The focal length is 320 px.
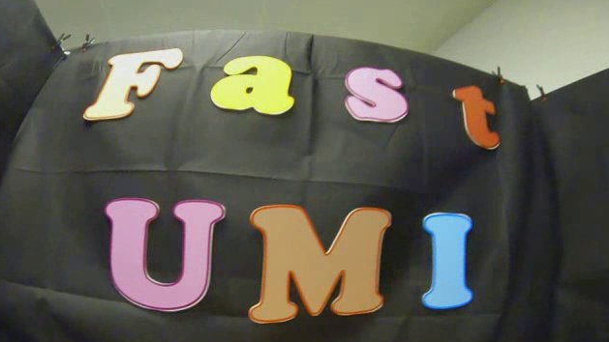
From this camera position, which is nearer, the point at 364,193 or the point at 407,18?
the point at 364,193

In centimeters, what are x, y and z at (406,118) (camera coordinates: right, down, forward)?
(28.6, -18.0, 83.4)

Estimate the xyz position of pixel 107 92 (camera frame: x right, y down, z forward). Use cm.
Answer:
(-58.6, -31.3, 78.5)

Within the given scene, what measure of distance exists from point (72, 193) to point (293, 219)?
59.0cm

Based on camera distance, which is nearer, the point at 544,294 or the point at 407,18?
the point at 544,294

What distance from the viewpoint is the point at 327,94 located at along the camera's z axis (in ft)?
2.776

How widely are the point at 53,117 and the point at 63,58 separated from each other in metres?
0.344

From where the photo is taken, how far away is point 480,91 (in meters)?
0.836

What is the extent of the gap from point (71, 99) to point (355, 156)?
0.891 meters

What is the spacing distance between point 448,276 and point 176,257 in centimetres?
64.8

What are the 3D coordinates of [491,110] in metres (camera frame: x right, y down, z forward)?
(0.555, -0.237, 0.791)

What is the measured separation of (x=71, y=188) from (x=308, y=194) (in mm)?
626

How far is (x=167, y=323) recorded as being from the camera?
1.837 feet

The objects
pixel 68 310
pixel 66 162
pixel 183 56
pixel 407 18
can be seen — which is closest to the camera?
pixel 68 310

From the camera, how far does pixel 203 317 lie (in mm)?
579

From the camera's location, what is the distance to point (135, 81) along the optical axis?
2.670ft

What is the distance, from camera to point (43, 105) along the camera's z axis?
2.373 feet

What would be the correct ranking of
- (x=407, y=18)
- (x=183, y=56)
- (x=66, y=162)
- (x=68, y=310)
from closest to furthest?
(x=68, y=310)
(x=66, y=162)
(x=183, y=56)
(x=407, y=18)

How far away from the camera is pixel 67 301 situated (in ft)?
1.697

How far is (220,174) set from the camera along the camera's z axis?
2.333 ft

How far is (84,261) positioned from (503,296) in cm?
106.0

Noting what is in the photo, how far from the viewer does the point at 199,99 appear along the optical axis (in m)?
0.794
